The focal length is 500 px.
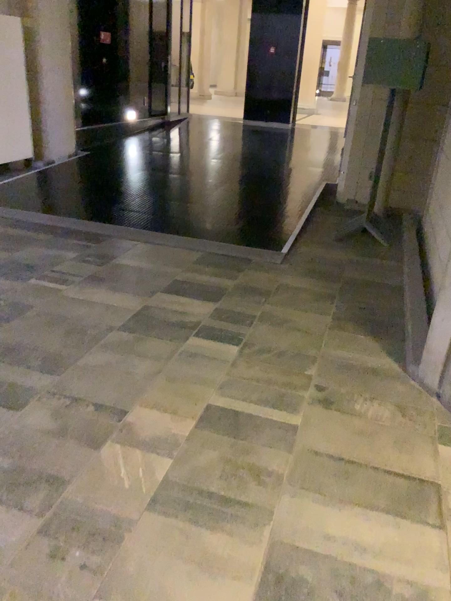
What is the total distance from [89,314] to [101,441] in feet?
4.04

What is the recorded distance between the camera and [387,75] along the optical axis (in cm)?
450

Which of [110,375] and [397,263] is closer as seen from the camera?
[110,375]

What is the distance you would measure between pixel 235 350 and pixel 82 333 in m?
0.91

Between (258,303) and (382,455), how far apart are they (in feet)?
5.18

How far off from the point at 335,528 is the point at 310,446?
0.43 metres

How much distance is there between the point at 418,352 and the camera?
9.40 feet

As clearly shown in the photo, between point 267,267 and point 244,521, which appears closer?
point 244,521

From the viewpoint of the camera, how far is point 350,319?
336cm

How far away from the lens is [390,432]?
7.50 ft

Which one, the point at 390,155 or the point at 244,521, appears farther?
the point at 390,155

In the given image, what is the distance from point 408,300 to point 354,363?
968 millimetres

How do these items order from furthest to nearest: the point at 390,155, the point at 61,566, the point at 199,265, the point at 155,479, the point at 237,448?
the point at 390,155
the point at 199,265
the point at 237,448
the point at 155,479
the point at 61,566

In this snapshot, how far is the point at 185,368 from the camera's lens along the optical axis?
2.68m

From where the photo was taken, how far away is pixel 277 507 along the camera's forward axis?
6.10 feet

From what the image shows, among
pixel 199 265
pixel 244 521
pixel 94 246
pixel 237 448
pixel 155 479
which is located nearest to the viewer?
pixel 244 521

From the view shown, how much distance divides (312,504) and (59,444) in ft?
3.48

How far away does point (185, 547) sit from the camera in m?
1.68

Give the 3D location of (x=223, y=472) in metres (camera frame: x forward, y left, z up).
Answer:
(2.00, 0.01, -0.71)

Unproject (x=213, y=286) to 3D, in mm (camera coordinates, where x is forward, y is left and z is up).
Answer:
(3740, 81, 56)

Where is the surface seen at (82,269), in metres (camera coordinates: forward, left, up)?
(3.88, 1.11, 0.19)

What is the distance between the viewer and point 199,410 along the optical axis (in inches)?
93.0

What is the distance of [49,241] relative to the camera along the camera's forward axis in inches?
175
